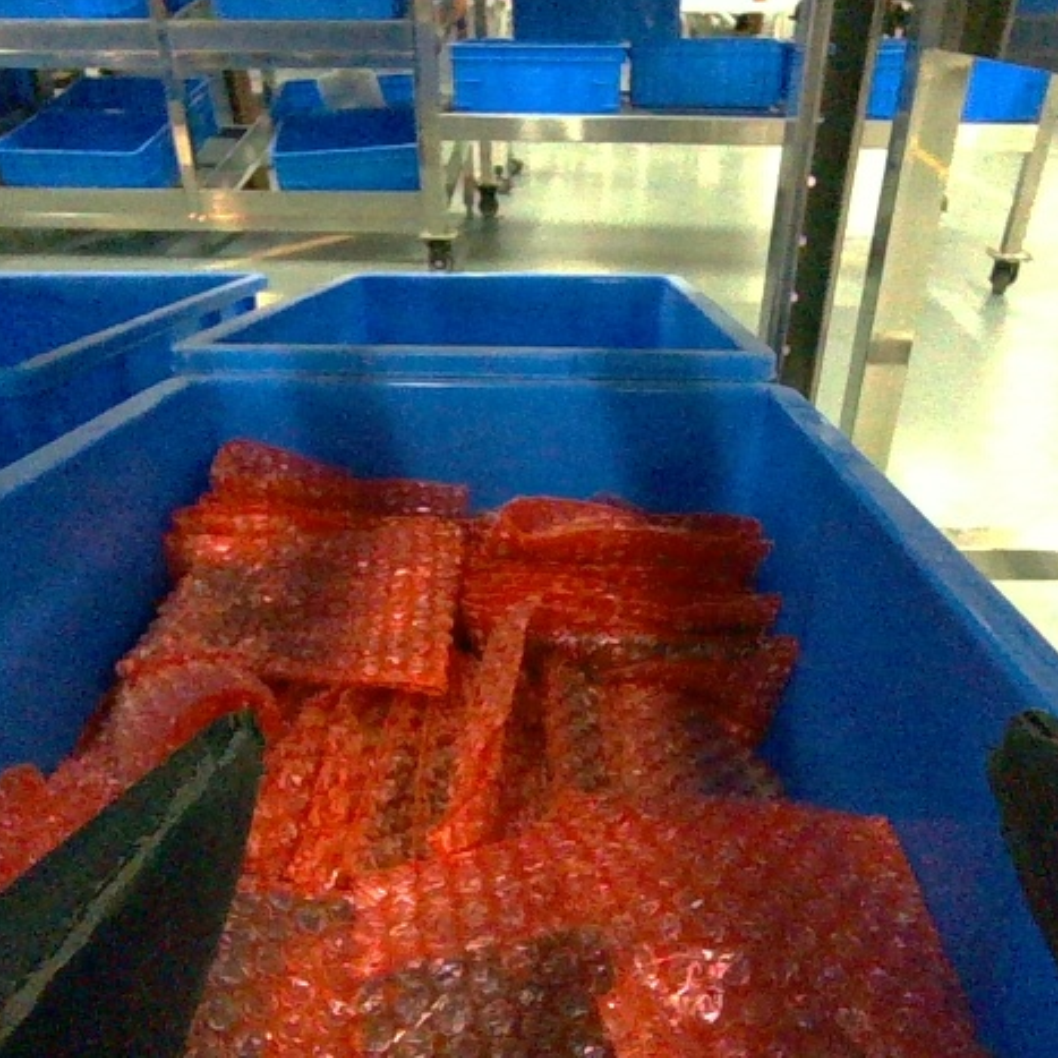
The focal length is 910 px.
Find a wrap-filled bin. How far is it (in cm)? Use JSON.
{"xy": [395, 322], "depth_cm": 95.7}
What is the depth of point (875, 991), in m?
0.221
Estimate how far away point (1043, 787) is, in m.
0.093
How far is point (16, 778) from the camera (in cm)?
26.5
